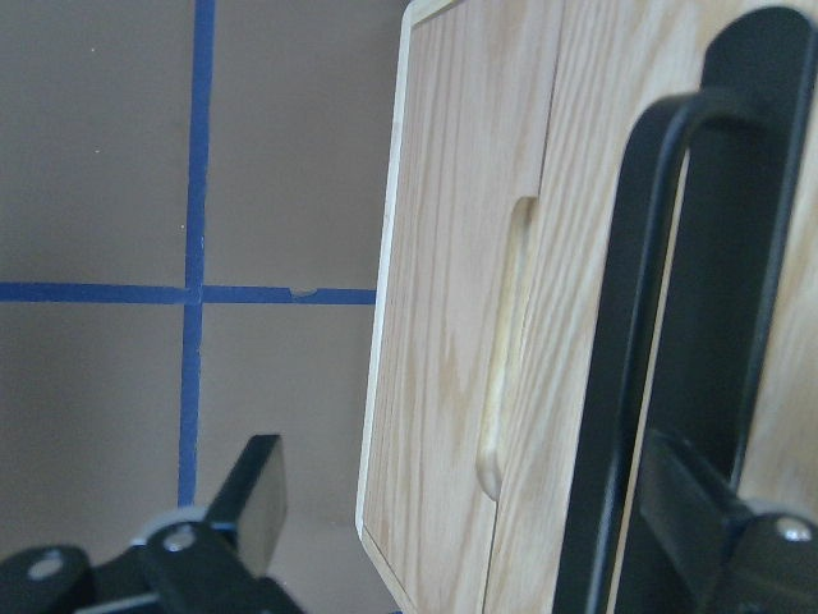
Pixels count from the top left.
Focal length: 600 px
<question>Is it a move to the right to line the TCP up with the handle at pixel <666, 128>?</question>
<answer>yes</answer>
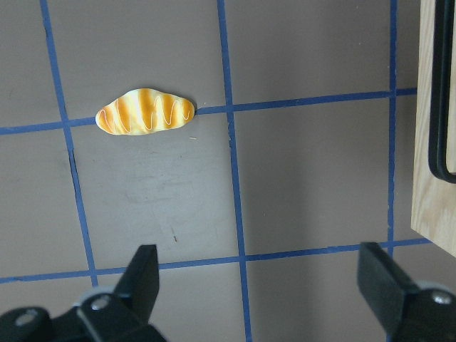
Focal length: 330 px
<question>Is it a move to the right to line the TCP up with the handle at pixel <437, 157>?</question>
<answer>yes</answer>
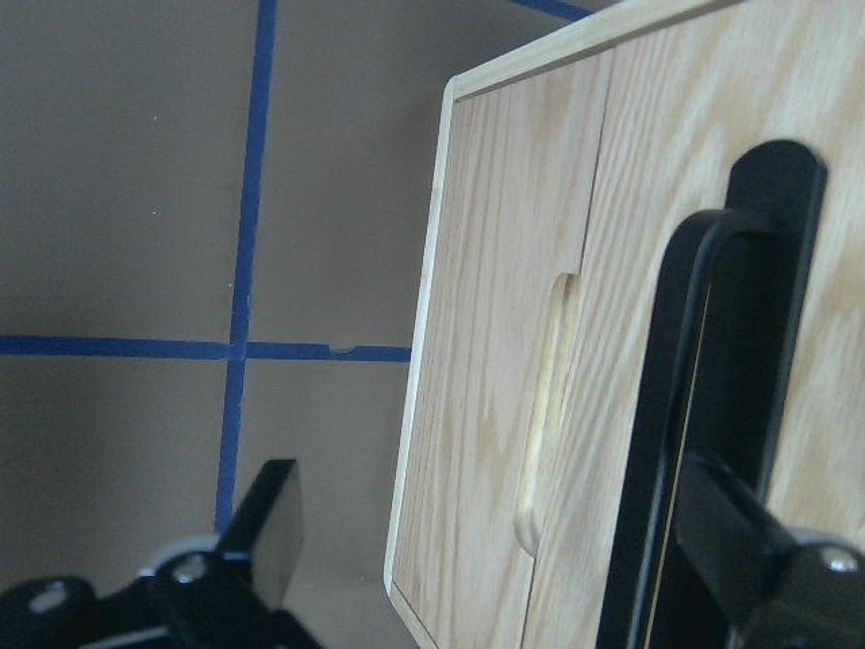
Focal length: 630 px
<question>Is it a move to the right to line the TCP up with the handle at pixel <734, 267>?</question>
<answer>yes</answer>
